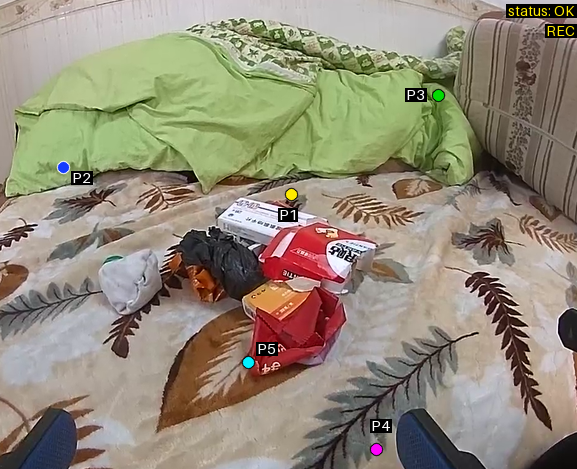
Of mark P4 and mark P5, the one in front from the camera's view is mark P4.
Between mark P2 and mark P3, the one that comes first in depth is mark P2.
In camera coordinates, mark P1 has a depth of 67.5cm.
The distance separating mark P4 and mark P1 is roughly 50.5cm.
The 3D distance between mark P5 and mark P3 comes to 87.3cm.
